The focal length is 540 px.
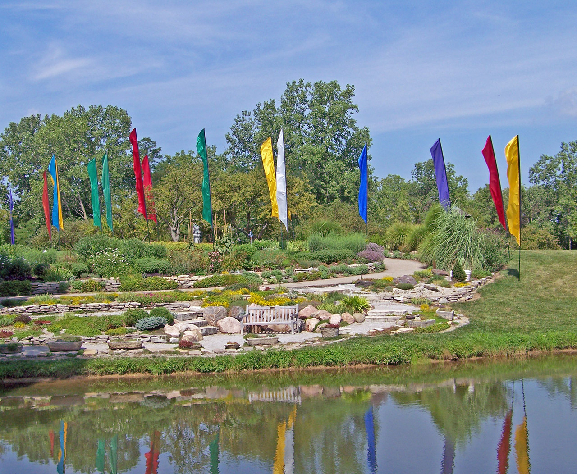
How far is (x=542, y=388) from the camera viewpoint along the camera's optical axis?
11.8 m

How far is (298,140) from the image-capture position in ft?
162

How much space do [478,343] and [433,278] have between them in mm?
7706

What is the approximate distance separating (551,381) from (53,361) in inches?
466

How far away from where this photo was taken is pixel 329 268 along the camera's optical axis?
82.5 ft

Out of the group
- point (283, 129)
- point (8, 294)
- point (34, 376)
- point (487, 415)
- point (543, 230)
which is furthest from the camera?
point (283, 129)

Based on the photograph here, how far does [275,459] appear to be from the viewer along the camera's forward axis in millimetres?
8742

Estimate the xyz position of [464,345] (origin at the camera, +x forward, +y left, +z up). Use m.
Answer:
(13.89, -4.56, -2.81)

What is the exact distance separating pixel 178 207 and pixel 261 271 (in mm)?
17522

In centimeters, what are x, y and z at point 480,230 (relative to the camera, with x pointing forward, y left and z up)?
(2311, -824, 28)

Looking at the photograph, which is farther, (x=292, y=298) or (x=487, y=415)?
(x=292, y=298)

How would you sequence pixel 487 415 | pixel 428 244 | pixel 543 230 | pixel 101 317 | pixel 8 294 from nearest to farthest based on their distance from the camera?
pixel 487 415 → pixel 101 317 → pixel 8 294 → pixel 428 244 → pixel 543 230

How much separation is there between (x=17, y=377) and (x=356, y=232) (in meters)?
23.7

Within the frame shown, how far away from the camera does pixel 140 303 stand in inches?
733

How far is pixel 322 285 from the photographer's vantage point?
2180 cm

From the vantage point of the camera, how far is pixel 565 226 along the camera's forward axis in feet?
140

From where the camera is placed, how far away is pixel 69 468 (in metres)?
8.84

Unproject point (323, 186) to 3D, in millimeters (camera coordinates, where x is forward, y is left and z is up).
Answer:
(48375, -3181, 4559)

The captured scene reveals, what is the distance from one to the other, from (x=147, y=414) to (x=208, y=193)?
16253 mm

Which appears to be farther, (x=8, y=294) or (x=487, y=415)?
(x=8, y=294)

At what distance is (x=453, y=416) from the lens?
33.9 ft

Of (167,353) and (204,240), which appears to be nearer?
(167,353)

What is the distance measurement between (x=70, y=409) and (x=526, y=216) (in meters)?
47.6
